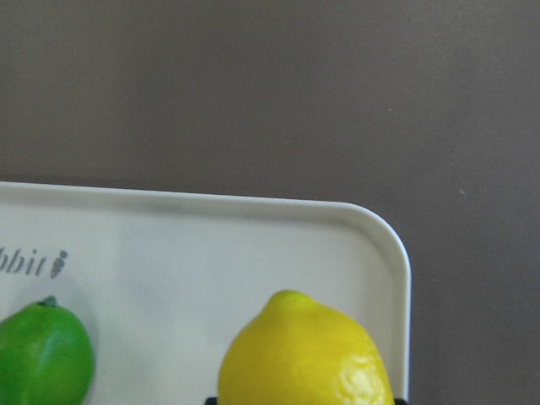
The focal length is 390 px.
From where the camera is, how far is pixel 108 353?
215 millimetres

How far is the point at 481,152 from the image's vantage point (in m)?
0.199

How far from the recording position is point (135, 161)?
22.9 cm

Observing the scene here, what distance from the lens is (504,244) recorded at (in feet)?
0.627

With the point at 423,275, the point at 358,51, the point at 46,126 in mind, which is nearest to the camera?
the point at 423,275

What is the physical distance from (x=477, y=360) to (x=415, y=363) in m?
0.029

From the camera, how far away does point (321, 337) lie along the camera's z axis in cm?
12.6

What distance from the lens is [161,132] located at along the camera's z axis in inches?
9.02

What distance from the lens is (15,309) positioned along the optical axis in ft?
0.748

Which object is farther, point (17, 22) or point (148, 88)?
point (17, 22)

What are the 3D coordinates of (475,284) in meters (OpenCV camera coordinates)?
(0.100, 0.041, 0.190)

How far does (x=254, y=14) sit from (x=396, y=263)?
161 mm

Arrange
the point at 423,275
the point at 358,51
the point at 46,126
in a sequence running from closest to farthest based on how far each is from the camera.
the point at 423,275 → the point at 358,51 → the point at 46,126

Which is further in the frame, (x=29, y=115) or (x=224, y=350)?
(x=29, y=115)

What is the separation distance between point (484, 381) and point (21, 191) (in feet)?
0.885

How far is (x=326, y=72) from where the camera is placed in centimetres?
21.7

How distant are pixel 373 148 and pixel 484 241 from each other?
2.82 inches

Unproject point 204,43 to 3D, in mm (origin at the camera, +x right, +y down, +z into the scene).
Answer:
(-39, -94, 232)

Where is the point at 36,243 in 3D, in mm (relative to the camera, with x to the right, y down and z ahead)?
(-139, 25, 232)

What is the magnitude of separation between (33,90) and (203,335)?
18.7 cm

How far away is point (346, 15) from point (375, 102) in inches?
2.12

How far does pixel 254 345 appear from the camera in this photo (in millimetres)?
130

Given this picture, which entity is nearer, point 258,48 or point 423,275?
point 423,275
